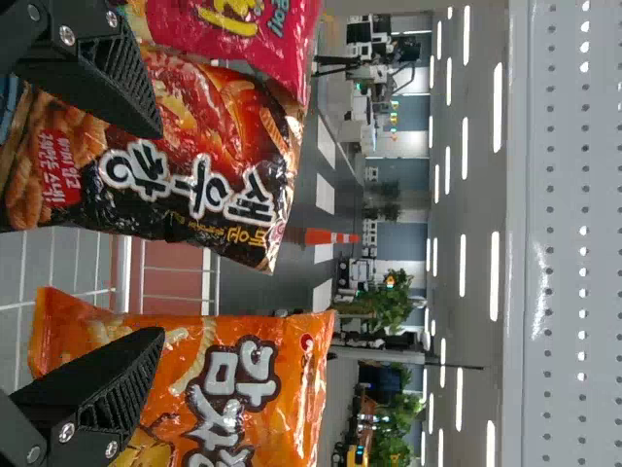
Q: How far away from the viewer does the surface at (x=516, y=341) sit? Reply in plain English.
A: The surface at (x=516, y=341) has a depth from the camera of 290 mm.
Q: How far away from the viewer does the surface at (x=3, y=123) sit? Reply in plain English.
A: The surface at (x=3, y=123) has a depth from the camera of 278 mm.
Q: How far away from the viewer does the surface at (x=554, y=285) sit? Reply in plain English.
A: The surface at (x=554, y=285) has a depth from the camera of 287 mm.
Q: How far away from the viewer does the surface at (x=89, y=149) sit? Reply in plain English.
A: The surface at (x=89, y=149) has a depth from the camera of 252 mm.
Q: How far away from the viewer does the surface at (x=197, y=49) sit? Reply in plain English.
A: The surface at (x=197, y=49) has a depth from the camera of 274 mm.
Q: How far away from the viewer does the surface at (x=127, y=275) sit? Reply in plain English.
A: The surface at (x=127, y=275) has a depth from the camera of 375 mm.
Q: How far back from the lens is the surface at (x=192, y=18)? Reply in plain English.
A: The surface at (x=192, y=18) is at a depth of 265 mm.
